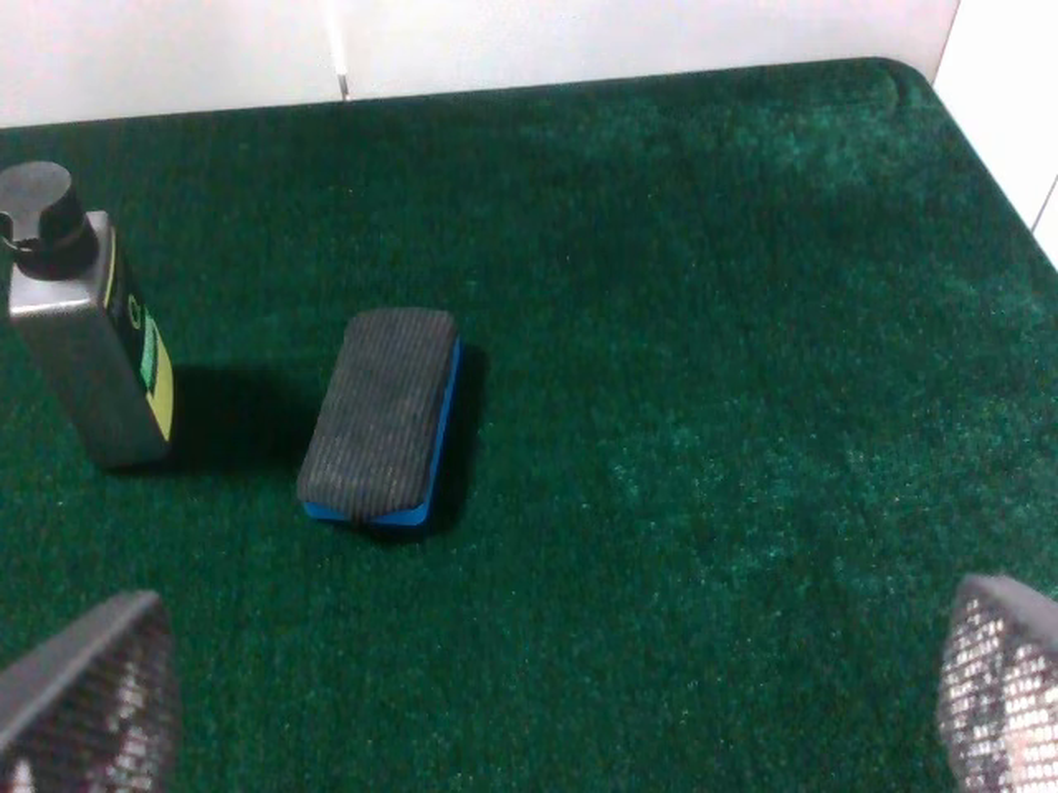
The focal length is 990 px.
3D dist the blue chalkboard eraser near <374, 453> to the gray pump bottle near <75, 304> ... 0.131 m
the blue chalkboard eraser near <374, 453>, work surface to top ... 0.030 m
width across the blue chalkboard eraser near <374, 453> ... 0.056 m
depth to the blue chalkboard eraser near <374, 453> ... 0.430 m
